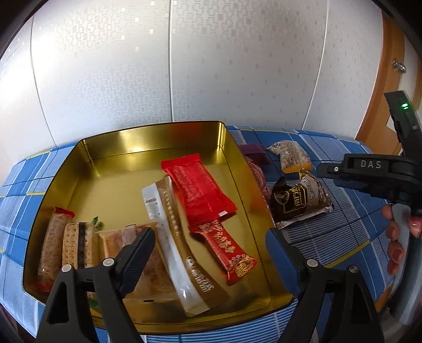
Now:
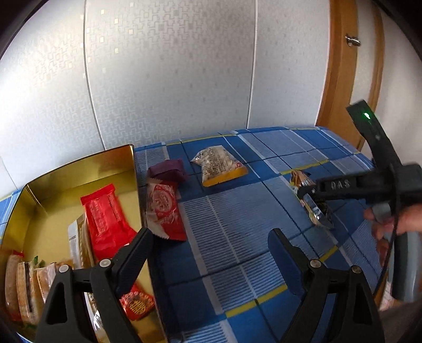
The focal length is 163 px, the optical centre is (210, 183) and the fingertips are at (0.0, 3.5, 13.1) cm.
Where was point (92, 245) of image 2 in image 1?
[183, 209]
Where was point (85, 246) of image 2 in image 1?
[176, 209]
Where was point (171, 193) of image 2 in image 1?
[261, 172]
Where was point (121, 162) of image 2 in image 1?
[205, 135]
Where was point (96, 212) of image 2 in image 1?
[184, 178]
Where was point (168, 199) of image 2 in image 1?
[260, 177]
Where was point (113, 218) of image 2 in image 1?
[208, 185]
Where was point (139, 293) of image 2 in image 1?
[246, 256]
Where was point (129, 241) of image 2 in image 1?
[226, 209]
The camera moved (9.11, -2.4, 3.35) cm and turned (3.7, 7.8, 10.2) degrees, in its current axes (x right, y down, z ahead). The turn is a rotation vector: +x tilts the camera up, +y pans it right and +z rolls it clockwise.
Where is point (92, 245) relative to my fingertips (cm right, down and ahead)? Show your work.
Match in image 1: (183, 209)
Lens distortion: too large to triangulate
Depth ≈ 14.6 cm
Right of the camera ≈ -14.0 cm
Down from the camera ≈ 7.4 cm
From the fingertips = (right, down, depth) - fingertips = (-14.0, 7.4, 14.6) - (0.0, 3.5, 13.1) = (-14.0, 3.9, 1.5) cm
Between the fingers? no
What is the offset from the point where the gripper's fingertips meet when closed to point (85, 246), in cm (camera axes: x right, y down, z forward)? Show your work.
Match in image 1: (176, 209)
Lens distortion: too large to triangulate
Depth ≈ 14.0 cm
Right of the camera ≈ -14.8 cm
Down from the camera ≈ 7.4 cm
From the fingertips = (right, down, depth) - fingertips = (-14.8, 7.4, 14.0) - (0.0, 3.5, 13.1) = (-14.8, 3.9, 0.9) cm
Between the fingers? no
